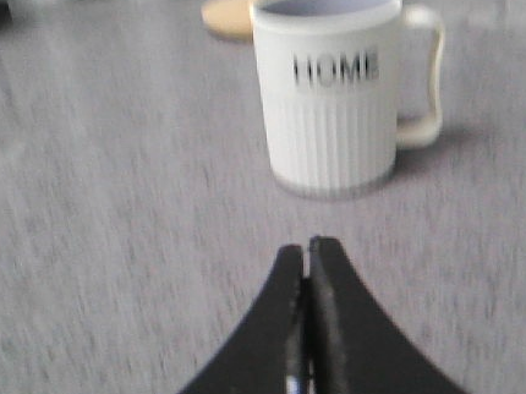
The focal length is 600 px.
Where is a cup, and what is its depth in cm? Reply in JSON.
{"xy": [327, 34], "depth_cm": 29.6}
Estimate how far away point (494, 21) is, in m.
0.611
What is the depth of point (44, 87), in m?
0.513
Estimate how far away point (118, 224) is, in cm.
32.4
